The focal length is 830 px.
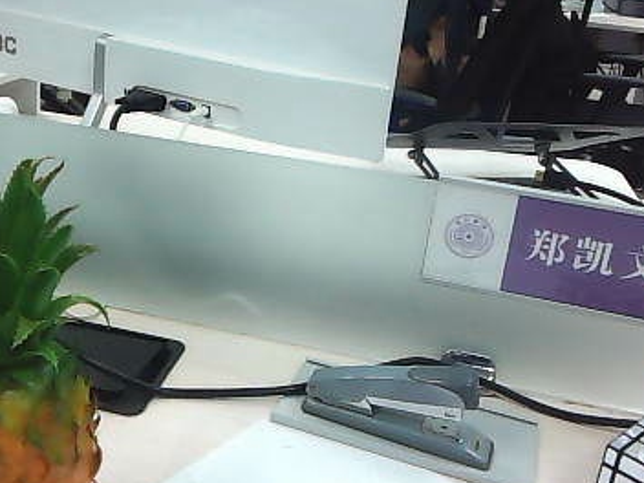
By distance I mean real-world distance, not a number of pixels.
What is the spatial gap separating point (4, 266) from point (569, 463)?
417 mm

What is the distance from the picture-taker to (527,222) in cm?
63.7

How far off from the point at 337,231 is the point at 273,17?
0.226m

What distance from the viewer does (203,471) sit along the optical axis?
1.795ft

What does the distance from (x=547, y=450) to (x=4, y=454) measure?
0.389m

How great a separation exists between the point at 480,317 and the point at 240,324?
0.658 feet

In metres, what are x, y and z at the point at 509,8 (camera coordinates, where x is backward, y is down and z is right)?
(-1.495, -0.416, 0.332)

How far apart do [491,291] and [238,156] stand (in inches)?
8.84

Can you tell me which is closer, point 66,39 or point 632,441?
point 632,441

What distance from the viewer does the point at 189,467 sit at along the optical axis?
0.549m

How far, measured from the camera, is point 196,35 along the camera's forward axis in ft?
2.606

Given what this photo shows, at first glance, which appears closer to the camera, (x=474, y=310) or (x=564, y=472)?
(x=564, y=472)

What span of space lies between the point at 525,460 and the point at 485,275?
5.39 inches

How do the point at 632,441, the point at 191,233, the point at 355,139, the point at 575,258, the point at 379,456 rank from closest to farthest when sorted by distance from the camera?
1. the point at 632,441
2. the point at 379,456
3. the point at 575,258
4. the point at 191,233
5. the point at 355,139

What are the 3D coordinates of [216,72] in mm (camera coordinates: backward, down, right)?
(-791, -164, -101)

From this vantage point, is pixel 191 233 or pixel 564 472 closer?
pixel 564 472

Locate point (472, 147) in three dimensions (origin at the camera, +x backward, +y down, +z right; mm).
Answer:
(-946, -106, 168)

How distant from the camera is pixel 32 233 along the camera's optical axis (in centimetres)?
39.9

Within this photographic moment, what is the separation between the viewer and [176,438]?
57.7 cm

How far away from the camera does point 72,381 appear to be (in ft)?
1.368

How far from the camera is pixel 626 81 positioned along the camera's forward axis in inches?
128.34

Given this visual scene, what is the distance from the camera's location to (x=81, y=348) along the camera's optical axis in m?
0.658

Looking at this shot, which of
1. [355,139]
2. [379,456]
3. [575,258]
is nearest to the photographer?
[379,456]
